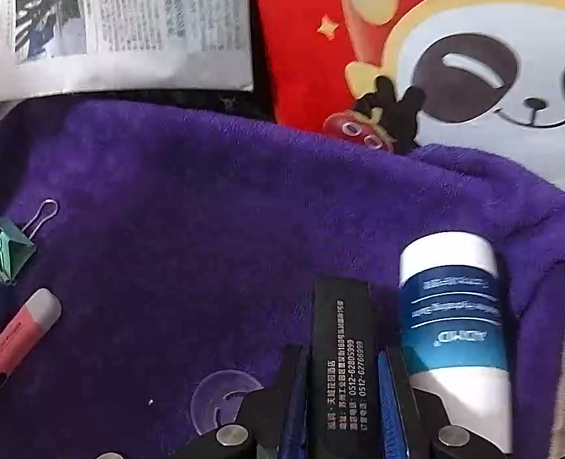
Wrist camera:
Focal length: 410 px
the black printed case @ (342, 386)–the red panda bag @ (531, 4) distance (mm): 133
distance camera to the spot at pixel (177, 75) (mm): 179
line length the spot at pixel (497, 185) to the spot at pixel (207, 203) (mm): 128
